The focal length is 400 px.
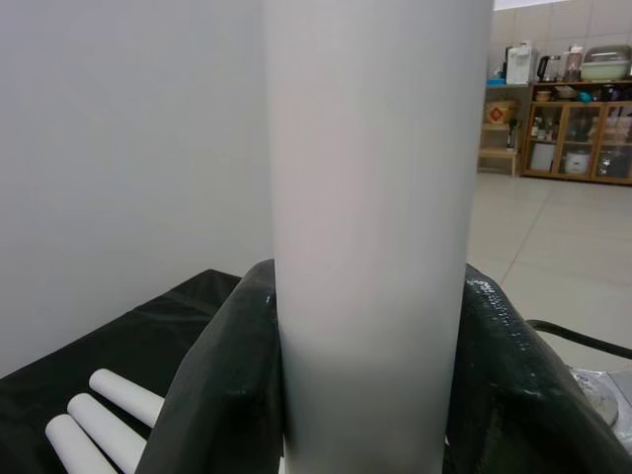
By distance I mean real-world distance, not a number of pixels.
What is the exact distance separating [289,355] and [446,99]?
45 millimetres

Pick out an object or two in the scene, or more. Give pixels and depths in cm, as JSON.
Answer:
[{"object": "leg", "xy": [369, 247], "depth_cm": 5.5}]

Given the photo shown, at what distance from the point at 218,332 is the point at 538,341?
0.050 meters

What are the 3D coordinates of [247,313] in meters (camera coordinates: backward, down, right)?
(-0.066, 0.012, -0.012)

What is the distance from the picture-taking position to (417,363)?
0.061 metres

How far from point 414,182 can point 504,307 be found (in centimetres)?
2.9

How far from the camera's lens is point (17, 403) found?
18.81 inches

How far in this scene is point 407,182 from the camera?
5.4 cm

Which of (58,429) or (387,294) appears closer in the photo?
(387,294)

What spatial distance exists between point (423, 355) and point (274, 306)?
0.083 feet

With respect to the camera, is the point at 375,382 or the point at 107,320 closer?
the point at 375,382

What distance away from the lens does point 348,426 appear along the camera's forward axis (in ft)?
0.209

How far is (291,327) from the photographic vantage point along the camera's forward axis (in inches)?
2.49

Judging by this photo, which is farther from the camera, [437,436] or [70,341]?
[70,341]

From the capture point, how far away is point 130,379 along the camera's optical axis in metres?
0.496

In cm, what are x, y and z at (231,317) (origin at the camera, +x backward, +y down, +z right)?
(-6.6, 1.3, -1.4)

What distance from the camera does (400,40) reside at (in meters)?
0.052

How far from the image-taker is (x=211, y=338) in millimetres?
63
